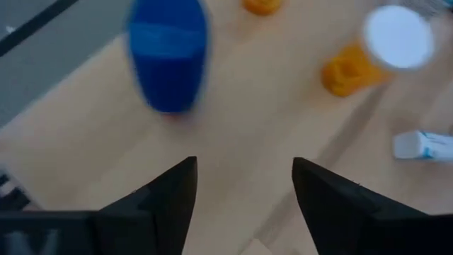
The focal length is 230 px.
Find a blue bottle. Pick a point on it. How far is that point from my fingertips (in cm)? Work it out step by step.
Where the fingertips would meet: at (249, 169), depth ~ 11.0 cm
Blue bottle: at (167, 22), depth ~ 10.4 cm
Ahead = object depth - fingertip depth = 10.4 - 11.0 = -0.6 cm
Right of the fingertips ~ -3.8 cm
Down from the fingertips ~ -6.8 cm
Straight-line distance = sqrt(ahead**2 + right**2 + down**2) = sqrt((-0.6)**2 + (-3.8)**2 + (-6.8)**2) = 7.8 cm
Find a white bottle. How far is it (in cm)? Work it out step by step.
Position in the image: (417, 144)
Edges: (422, 159), (423, 132)
Size in pixels = sqrt((423 - 422)**2 + (159 - 132)**2) = 27 px
Real size ~ 3.7 cm
Distance from the camera = focal length * real size / size in pixels = 230 * 3.7 / 27 = 31.5 cm
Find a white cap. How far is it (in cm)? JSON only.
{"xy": [398, 37], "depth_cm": 14.5}
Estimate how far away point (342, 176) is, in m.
0.345
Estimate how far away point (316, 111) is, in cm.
20.1
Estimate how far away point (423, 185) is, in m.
0.354
